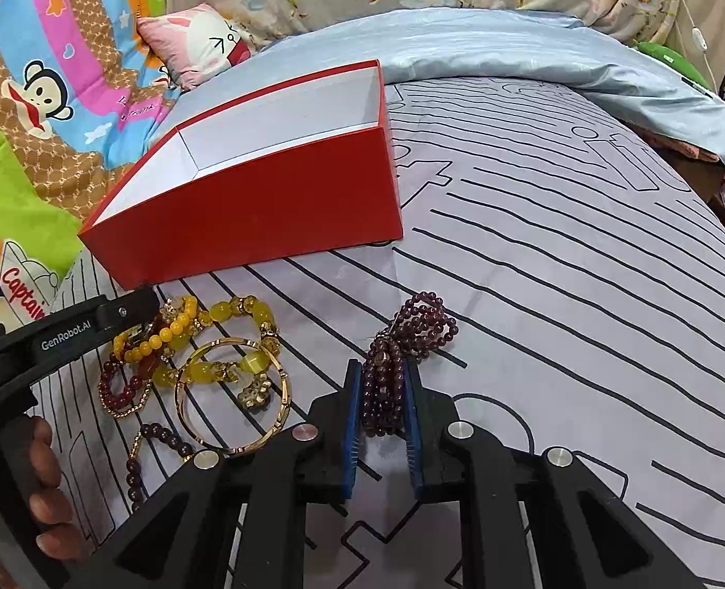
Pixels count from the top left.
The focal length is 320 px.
**Where along the depth axis is the surface at (x=214, y=78), counting from the camera? In metres, please. Just the number.**
0.736

**Estimate the camera's range to the surface at (x=442, y=273). In metres, please. Just the number.**
0.154

**Measure how much further back the surface at (x=237, y=233) is relative to the surface at (x=408, y=330). In metres, please. Just the number.**
0.047

**Say which is more distant from the camera: the surface at (x=443, y=231) or the surface at (x=226, y=374).**
surface at (x=443, y=231)

